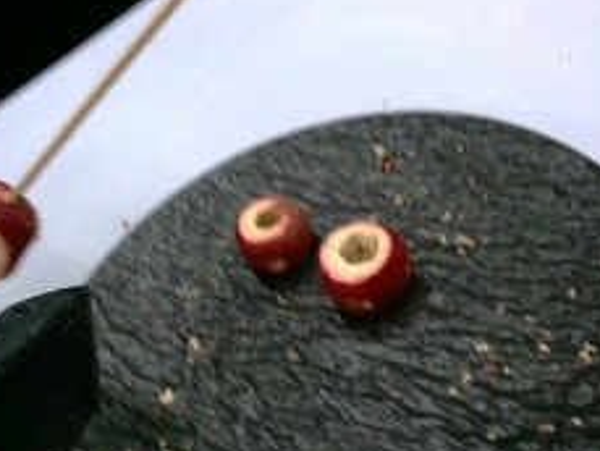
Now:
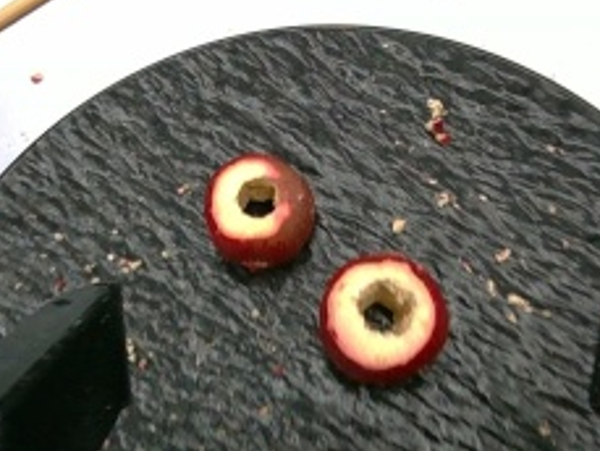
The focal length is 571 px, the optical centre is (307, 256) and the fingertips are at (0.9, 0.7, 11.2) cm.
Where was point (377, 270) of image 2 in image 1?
[348, 229]
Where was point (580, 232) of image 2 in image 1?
[496, 188]
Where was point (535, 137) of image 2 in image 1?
[449, 147]
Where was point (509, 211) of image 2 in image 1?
[444, 193]
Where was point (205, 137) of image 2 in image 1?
[235, 209]
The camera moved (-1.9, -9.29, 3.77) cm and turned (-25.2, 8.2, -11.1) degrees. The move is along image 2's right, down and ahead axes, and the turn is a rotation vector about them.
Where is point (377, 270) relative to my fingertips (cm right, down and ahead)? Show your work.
In image 1: (348, 229)
Lens distortion: small
Corrected for the turn = (348, 229) rotated by (25.2, -8.2, 11.1) degrees = (297, -43)
Disparity in y = -43 - 270 = -313 px
Pixels from centre = -43 - 256 = -299 px
Depth = (focal length * move down - pixels from centre * move ahead) / disparity = (571 * (-9.29) - (-299) * 3.77) / (-313) = (-5304.59 - (-1127.23)) / (-313) = -4177.36 / (-313) = 13.3 cm
Right of the camera = (x - centre x) * depth / focal length = (377 - 307) * 13.3 / 571 = 1.6 cm
Down from the camera = (y - centre y) * depth / focal length = (270 - 256) * 13.3 / 571 = 0.3 cm
Offset = (right, down, depth) - fingertips = (1.6, 0.3, 13.3) - (0.9, 0.7, 11.2) = (0.7, -0.4, 2.1) cm
Would closing now pinch that exact spot? no
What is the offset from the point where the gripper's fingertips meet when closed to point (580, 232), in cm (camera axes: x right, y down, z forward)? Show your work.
In image 1: (496, 188)
Lens distortion: small
Corrected for the turn = (496, 188) rotated by (25.2, -8.2, 11.1) degrees = (466, -53)
Disparity in y = -53 - 232 = -285 px
Pixels from centre = -53 - 256 = -309 px
Depth = (focal length * move down - pixels from centre * move ahead) / disparity = (571 * (-9.29) - (-309) * 3.77) / (-285) = (-5304.59 - (-1164.93)) / (-285) = -4139.66 / (-285) = 14.5 cm
Right of the camera = (x - centre x) * depth / focal length = (580 - 307) * 14.5 / 571 = 6.9 cm
Down from the camera = (y - centre y) * depth / focal length = (232 - 256) * 14.5 / 571 = -0.6 cm
Offset = (right, down, depth) - fingertips = (6.9, -0.6, 14.5) - (0.9, 0.7, 11.2) = (6.0, -1.3, 3.3) cm
Would closing now pinch that exact spot? no
